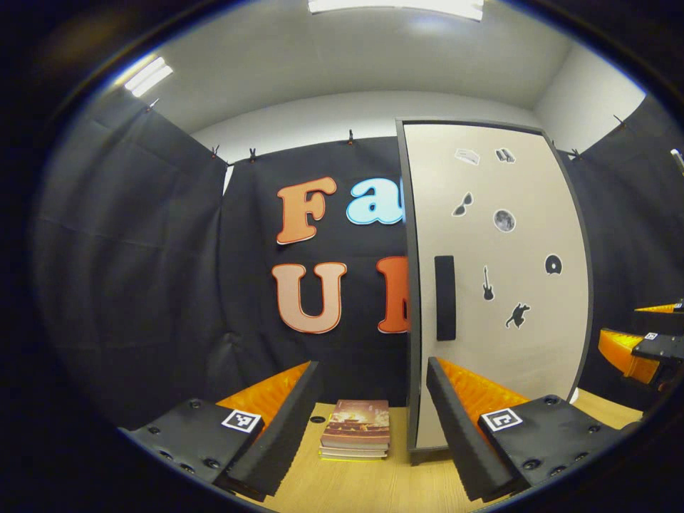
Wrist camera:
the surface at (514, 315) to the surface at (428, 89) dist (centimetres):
212.3
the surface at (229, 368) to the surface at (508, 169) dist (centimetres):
119.2
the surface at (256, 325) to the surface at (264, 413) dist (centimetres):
91.4
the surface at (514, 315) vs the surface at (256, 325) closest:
surface at (514, 315)
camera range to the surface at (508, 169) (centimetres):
35.4
